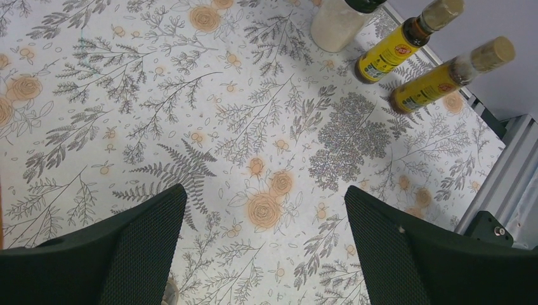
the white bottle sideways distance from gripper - 91 mm right.
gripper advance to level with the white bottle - 265 mm.
